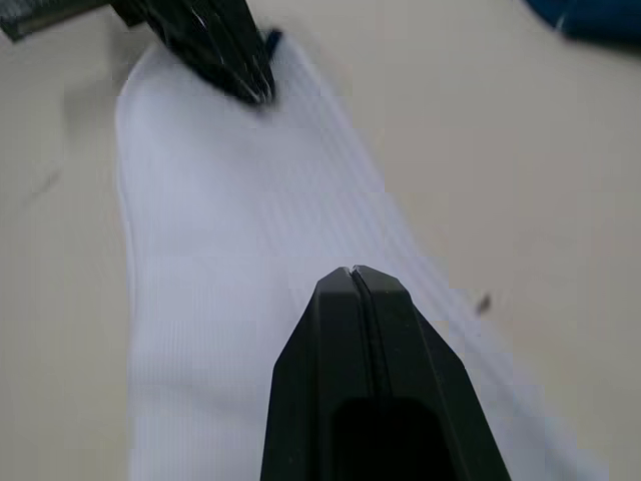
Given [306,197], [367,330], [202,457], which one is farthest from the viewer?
[306,197]

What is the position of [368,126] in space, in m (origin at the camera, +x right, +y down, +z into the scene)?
(0.019, -0.044, 0.155)

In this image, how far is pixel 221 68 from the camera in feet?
0.47

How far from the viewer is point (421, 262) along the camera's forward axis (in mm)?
119

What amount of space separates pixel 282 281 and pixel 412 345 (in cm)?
5.7

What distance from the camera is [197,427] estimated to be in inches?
3.60

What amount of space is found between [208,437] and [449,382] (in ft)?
0.19

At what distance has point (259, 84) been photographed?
0.14 m

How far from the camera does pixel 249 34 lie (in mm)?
138

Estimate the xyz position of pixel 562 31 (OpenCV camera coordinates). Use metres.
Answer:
(0.126, -0.108, 0.201)

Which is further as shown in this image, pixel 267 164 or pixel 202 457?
pixel 267 164

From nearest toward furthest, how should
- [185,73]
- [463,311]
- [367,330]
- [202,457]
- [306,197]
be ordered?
1. [367,330]
2. [202,457]
3. [463,311]
4. [306,197]
5. [185,73]

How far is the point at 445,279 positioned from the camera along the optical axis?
4.54 inches

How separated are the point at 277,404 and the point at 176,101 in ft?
0.45

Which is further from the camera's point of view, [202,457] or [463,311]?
[463,311]

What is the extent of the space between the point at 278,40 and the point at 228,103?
0.05 metres

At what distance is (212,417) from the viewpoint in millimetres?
92

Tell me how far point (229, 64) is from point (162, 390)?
0.354 feet

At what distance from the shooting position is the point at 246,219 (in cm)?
12.8

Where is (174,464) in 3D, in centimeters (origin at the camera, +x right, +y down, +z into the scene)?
(-3.3, 5.1, 8.7)

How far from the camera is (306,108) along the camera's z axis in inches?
6.25

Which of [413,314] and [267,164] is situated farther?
[267,164]

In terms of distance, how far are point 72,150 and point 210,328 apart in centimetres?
10.0
